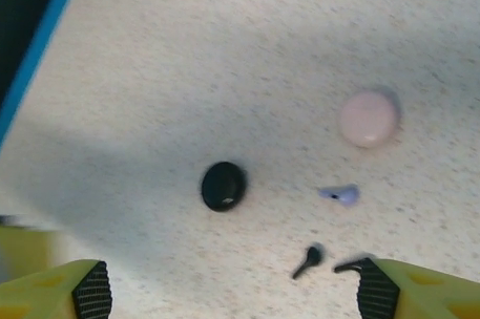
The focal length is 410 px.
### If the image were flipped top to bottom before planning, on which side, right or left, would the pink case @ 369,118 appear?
Right.

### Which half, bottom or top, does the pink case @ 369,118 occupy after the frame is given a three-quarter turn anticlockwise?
Bottom.

